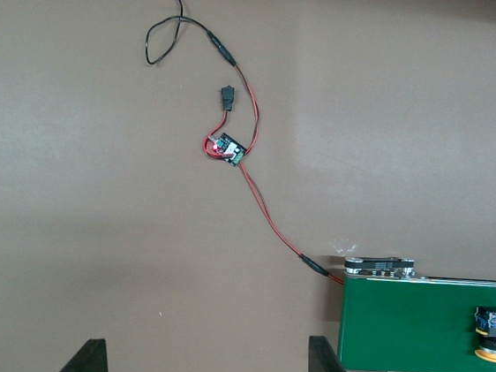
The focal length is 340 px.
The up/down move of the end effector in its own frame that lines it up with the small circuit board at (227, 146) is 14 centimeters up.
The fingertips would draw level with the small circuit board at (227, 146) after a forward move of 41 centimeters.
